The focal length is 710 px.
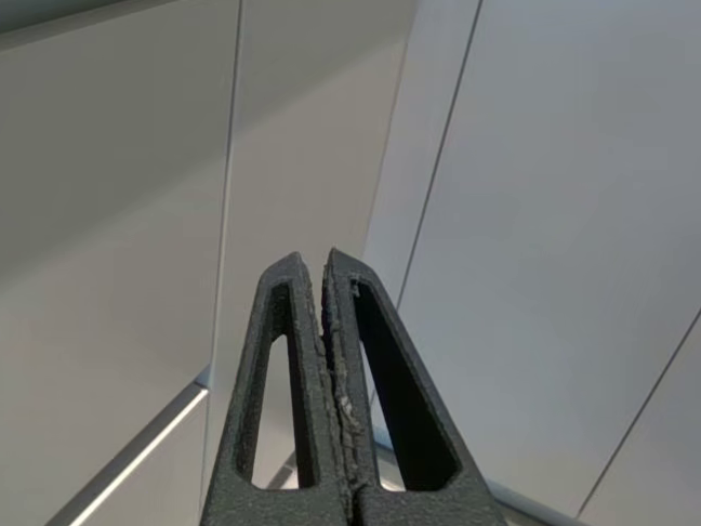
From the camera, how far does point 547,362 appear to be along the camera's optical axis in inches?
36.64

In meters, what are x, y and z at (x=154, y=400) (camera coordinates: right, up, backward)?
(-0.156, -0.109, -0.536)

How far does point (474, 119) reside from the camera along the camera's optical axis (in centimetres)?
81.9

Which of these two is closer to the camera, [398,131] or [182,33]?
[182,33]

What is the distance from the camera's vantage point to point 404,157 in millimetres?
875

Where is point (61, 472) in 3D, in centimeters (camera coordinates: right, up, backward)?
(-19.5, -14.1, -44.4)

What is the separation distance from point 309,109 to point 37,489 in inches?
14.55

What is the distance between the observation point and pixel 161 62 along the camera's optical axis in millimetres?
389

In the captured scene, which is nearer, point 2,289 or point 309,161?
point 2,289

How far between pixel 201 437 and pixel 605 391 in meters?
0.524

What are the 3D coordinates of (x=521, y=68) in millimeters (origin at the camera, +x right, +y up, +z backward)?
(174, 202, -776)

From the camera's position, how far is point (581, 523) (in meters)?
1.087

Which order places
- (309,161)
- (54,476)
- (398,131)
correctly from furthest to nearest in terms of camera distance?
(398,131), (309,161), (54,476)

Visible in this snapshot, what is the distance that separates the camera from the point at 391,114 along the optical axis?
83.5 centimetres

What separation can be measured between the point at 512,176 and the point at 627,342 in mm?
243

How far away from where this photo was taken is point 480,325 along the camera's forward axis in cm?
94.4

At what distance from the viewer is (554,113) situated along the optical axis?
0.783 metres

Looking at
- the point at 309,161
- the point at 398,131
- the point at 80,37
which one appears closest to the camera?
the point at 80,37

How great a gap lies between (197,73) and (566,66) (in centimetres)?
46.1

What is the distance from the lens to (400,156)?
0.874m

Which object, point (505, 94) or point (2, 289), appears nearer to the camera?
point (2, 289)

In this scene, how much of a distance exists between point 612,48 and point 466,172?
0.646ft

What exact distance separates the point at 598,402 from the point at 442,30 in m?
0.496
